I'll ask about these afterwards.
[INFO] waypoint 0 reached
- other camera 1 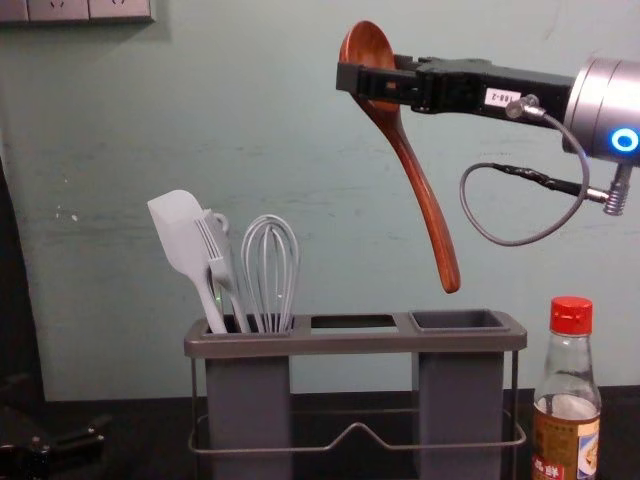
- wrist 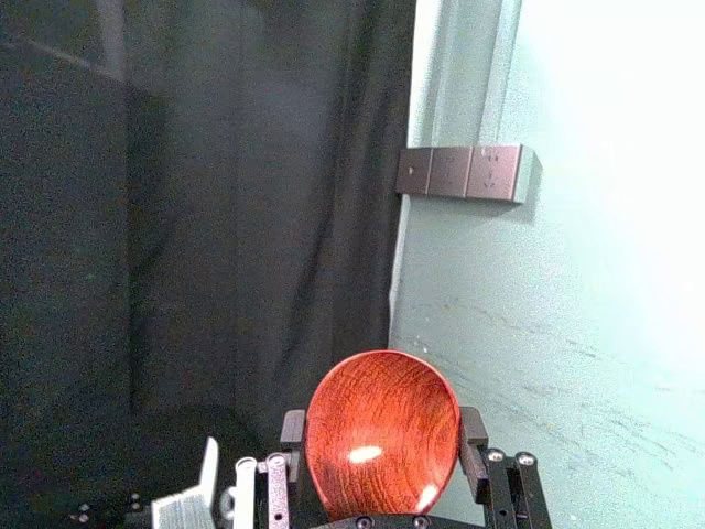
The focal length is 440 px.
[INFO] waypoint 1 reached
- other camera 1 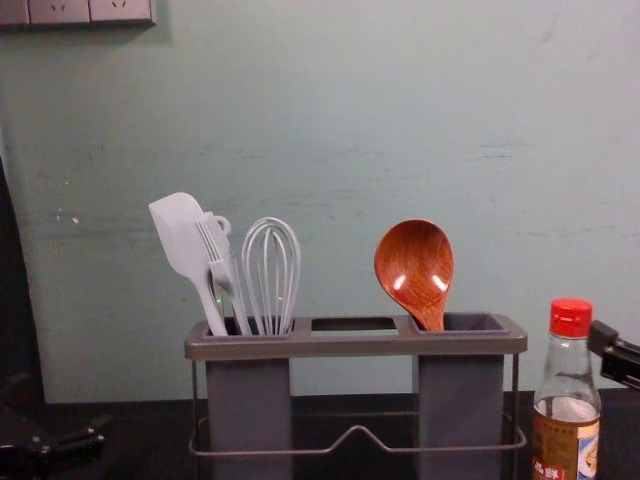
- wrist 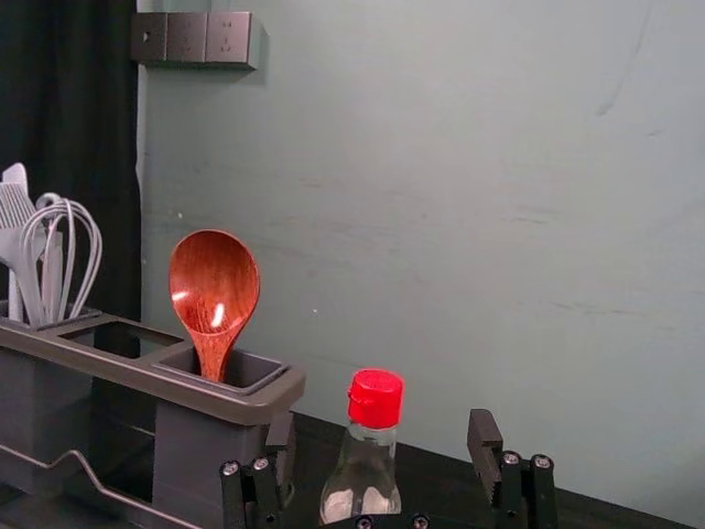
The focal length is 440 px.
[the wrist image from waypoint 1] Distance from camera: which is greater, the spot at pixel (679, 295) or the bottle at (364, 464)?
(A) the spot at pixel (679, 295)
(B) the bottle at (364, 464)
A
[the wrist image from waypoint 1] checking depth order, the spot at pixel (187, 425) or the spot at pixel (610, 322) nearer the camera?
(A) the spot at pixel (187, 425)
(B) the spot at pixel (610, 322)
A
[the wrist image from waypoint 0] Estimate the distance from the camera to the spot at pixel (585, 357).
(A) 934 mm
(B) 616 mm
B
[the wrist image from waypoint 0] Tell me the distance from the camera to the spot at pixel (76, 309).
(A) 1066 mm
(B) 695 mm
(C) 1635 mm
B
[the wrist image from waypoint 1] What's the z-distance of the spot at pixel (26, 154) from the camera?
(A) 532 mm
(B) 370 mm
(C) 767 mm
C
